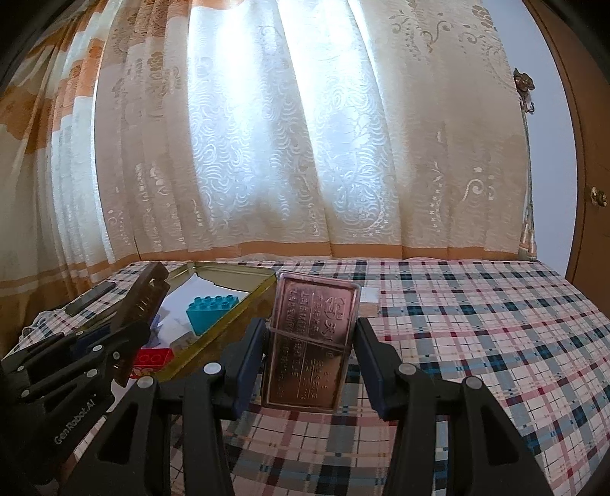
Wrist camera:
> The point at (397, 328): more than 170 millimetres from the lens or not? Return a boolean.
True
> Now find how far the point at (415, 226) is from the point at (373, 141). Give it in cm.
~18.4 centimetres
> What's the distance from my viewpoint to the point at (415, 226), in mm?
~431 millimetres
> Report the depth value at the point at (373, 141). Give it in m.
~0.369 metres
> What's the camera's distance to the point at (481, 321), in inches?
~9.5 inches
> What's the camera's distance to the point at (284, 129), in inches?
~15.2 inches
